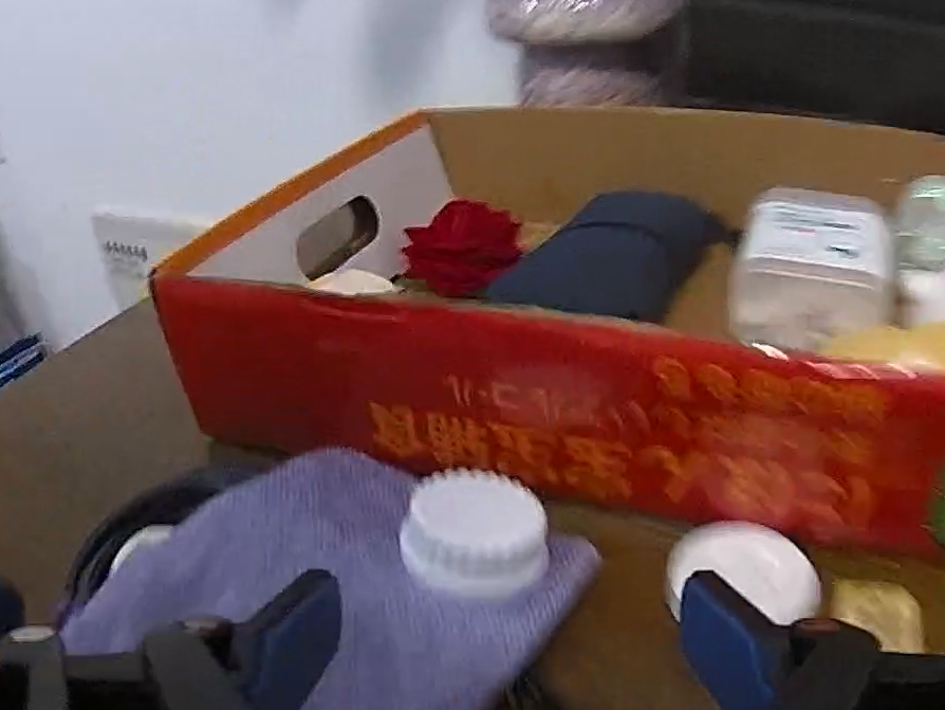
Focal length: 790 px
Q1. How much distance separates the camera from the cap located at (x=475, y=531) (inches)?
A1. 7.8 in

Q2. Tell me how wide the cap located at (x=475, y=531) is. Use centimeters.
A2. 3.9 cm

